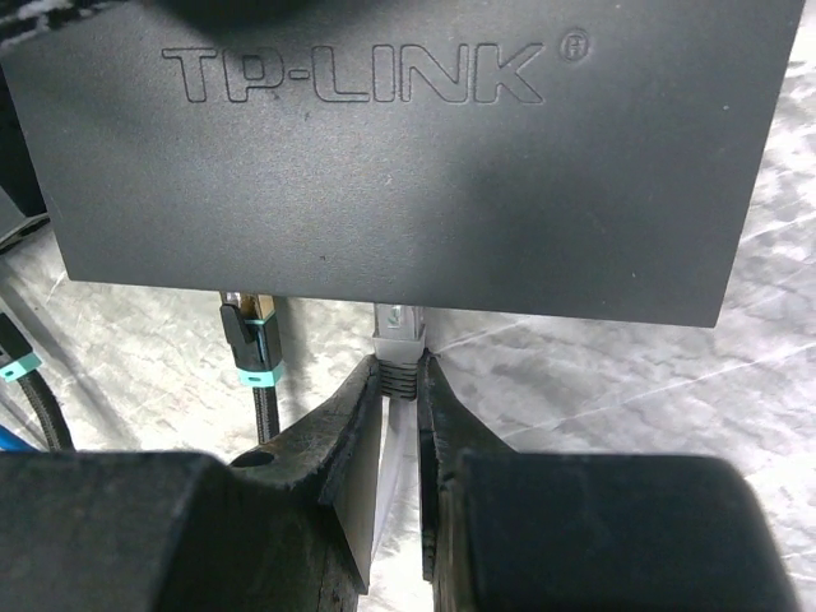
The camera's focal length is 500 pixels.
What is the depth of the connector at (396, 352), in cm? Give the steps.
Real span ≈ 1.3 cm
Endpoints: (375, 352), (422, 352)
Span in pixels = 422 - 375 = 47 px
Distance = focal length * real span / span in pixels = 500 * 1.3 / 47 = 13.8 cm
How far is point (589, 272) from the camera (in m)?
0.111
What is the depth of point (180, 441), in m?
0.185
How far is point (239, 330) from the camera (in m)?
0.136
